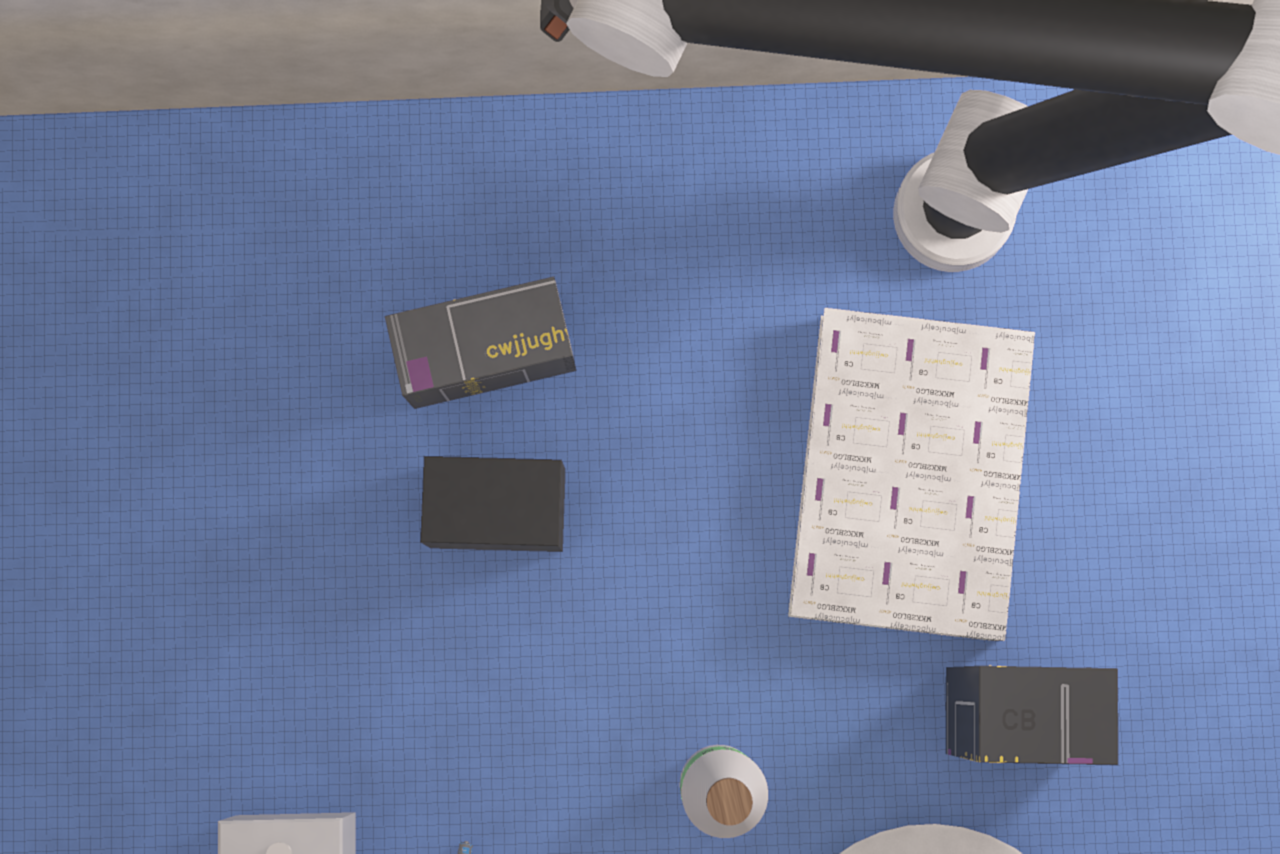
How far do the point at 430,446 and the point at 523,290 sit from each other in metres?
0.154

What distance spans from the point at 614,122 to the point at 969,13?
0.552 m

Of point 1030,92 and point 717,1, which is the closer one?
point 717,1

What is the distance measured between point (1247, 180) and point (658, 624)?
581mm

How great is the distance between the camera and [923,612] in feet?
5.066

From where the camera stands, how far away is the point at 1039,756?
1401mm

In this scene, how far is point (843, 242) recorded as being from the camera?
1615 millimetres

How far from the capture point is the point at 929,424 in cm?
156.2

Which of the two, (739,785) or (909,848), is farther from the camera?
(909,848)

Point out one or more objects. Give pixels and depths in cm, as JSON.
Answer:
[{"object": "box", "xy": [480, 343], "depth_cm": 152.8}]

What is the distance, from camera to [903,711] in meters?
1.569

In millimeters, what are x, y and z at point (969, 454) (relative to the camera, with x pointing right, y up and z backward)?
(250, -21, -1559)

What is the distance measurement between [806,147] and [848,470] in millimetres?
264

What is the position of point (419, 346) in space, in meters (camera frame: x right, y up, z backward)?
(-0.164, 0.060, -1.528)

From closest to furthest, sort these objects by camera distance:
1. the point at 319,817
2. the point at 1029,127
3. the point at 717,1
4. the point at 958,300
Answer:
the point at 717,1
the point at 1029,127
the point at 319,817
the point at 958,300

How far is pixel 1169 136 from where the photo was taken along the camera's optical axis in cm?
116.7

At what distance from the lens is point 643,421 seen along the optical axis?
62.93 inches

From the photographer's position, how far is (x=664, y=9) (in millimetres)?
1199
